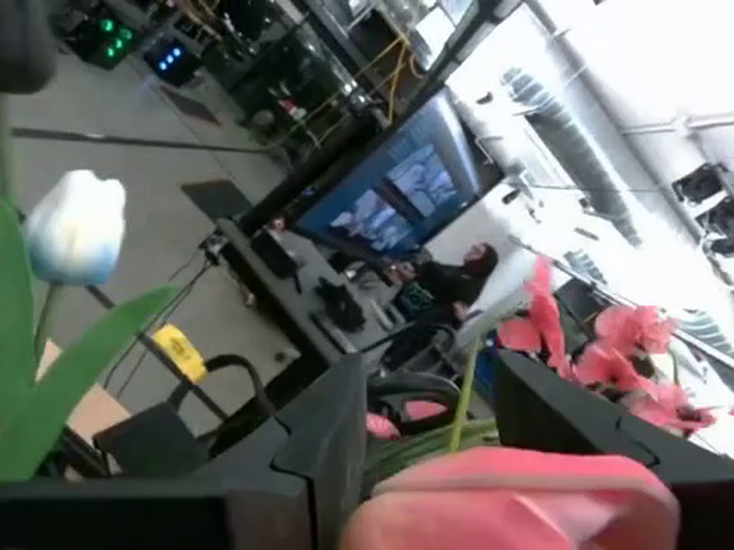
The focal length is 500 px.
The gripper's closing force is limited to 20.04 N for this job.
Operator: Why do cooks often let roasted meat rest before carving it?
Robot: Resting helps the meat hold on to more of its juices when it is cut.
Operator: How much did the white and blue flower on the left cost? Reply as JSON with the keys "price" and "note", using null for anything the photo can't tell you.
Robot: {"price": null, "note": "The photo doesn't show what the flower cost."}
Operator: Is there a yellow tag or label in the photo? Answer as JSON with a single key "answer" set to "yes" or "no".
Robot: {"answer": "yes"}
Operator: In terms of distance to the camera, which is greater: the spot at [295, 242] or the spot at [164, 223]? Use a full sentence.
Robot: Out of the spot at [295, 242] and the spot at [164, 223], the one further from the camera is the spot at [164, 223].
Operator: Distance between the pink tulip bud at [506, 488] and the spot at [136, 243] please
Report lengths in m. Use a full sentence.
Robot: The segment joining the pink tulip bud at [506, 488] and the spot at [136, 243] has a length of 2.96 m.
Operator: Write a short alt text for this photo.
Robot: A tilted view past a black gripper shows artificial-looking flowers up close, with a person seated near a large screen in a workshop-like room.
Operator: Estimate the camera's range to the spot at [691, 245]. Report lengths in m. Use a full sentence.
Robot: The camera depth at the spot at [691, 245] is 3.88 m.
Operator: How far does the camera sit from the pink tulip bud at [506, 488] in m? Use a full sentence.
Robot: The camera's distance to the pink tulip bud at [506, 488] comes out to 0.06 m.
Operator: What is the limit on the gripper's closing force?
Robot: The closing force is limited to 20.04 N.
